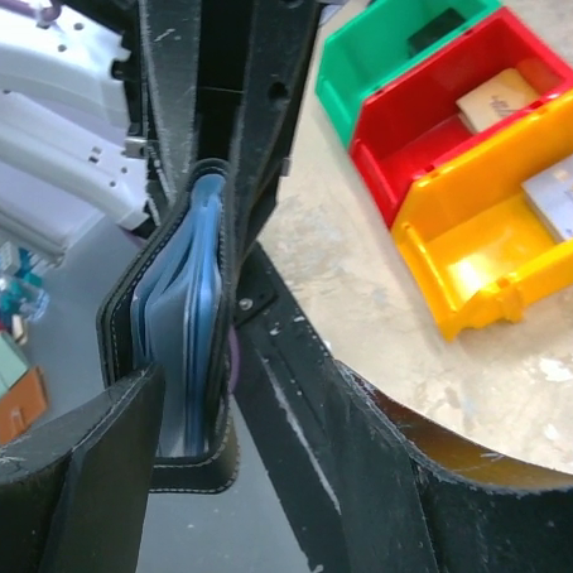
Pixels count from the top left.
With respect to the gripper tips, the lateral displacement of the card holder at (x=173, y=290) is 0.017 m left.
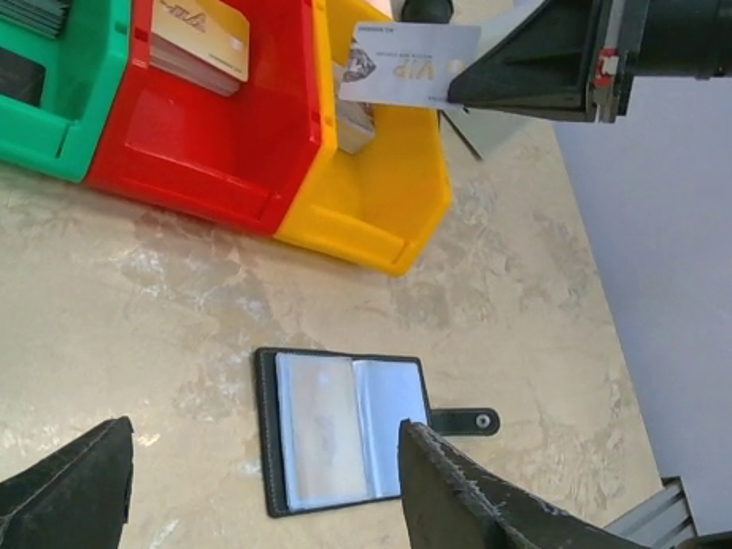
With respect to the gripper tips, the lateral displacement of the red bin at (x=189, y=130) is 0.060 m left.
